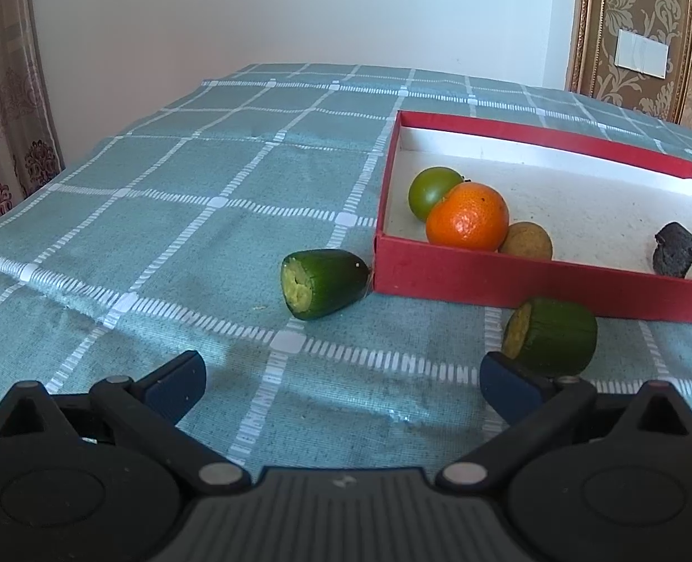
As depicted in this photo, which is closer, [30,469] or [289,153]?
[30,469]

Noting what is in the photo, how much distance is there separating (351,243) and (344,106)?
264mm

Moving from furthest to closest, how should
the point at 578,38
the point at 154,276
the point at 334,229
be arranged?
the point at 578,38
the point at 334,229
the point at 154,276

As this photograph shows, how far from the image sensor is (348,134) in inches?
14.30

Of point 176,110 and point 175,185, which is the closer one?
point 175,185

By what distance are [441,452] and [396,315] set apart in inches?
2.81

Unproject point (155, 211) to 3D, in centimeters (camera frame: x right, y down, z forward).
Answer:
(-13.1, -4.6, 26.2)

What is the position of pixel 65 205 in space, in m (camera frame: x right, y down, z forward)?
(-0.224, -0.057, 0.273)

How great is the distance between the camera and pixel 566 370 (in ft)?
0.501

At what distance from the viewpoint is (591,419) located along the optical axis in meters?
0.085

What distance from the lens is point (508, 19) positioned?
0.723 metres

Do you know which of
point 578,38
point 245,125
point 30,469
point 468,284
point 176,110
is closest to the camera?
point 30,469

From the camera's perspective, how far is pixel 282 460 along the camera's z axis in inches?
5.37

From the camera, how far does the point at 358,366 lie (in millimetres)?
168

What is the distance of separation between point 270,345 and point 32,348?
125 millimetres

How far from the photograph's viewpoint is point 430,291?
0.194m

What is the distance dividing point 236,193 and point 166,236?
64mm

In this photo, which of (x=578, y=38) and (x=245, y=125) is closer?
(x=245, y=125)

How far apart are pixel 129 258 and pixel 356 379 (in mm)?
152

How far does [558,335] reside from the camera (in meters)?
0.151

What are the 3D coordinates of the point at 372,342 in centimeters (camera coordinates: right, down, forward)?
(1.2, 2.7, 17.9)

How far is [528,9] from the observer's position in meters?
0.706

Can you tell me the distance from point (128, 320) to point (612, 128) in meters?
0.570
